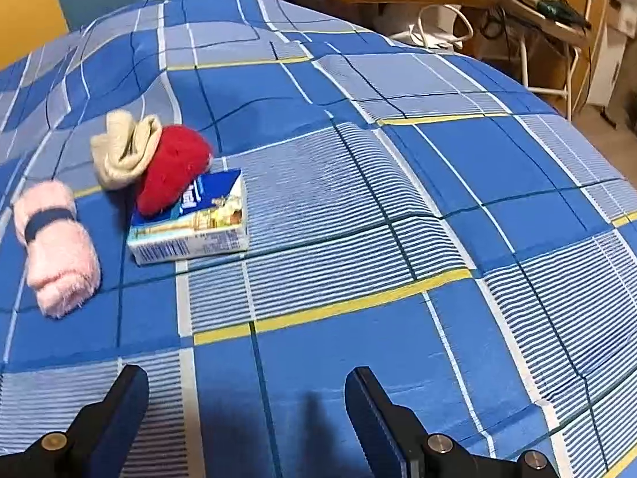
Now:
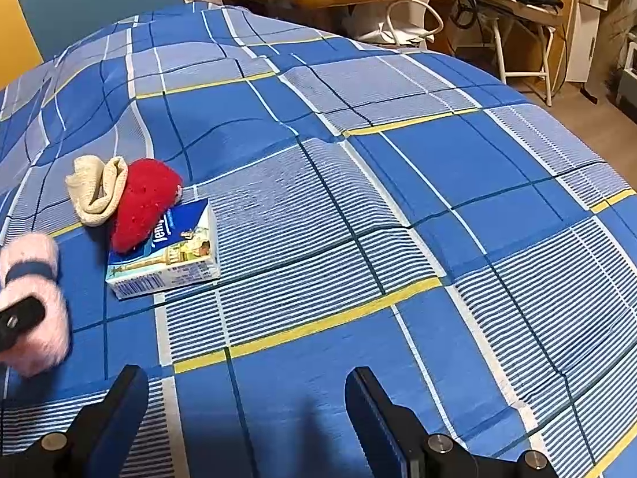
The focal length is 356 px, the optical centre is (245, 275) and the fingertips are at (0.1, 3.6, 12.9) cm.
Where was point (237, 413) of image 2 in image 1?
[260, 391]
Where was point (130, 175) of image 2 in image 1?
[163, 136]
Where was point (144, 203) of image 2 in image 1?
[176, 164]
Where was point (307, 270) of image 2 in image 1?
[338, 249]
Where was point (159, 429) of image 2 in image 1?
[174, 403]
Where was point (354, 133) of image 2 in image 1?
[388, 122]
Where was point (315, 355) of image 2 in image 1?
[344, 335]
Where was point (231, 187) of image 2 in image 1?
[262, 162]
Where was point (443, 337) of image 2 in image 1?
[472, 328]
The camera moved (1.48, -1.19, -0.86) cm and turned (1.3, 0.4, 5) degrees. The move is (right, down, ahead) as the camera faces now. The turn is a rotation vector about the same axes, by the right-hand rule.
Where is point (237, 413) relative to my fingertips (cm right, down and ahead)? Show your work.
Same point in image 1: (260, 391)
Lens distortion: small
With the camera's turn undone = (260, 391) rotated by (-1.3, -0.4, -5) degrees = (268, 398)
Parallax in x = 268 - 237 = 31 px
Pixels from centre = 268 - 245 = 23 px
Depth = (focal length × move right - pixels from centre × move ahead) / parallax = (356 × 1.48 - 23 × (-0.86)) / 31 = (526.88 - (-19.78)) / 31 = 546.66 / 31 = 17.6 cm
Right of the camera ≈ -0.4 cm
Down from the camera ≈ 7.2 cm
From the fingertips = (right, down, depth) - fingertips = (-0.4, 7.2, 17.6) - (0.1, 3.6, 12.9) = (-0.5, 3.6, 4.7) cm
Would the fingertips close on that exact spot? no
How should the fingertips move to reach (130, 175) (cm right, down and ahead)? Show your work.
Same point in image 1: (163, 136)
Lens distortion: too large to triangulate
Depth ≈ 21.4 cm
Right of the camera ≈ -7.4 cm
Down from the camera ≈ -6.4 cm
From the fingertips = (right, down, depth) - fingertips = (-7.4, -6.4, 21.4) - (0.1, 3.6, 12.9) = (-7.5, -10.0, 8.5) cm
Would the fingertips close on that exact spot? no
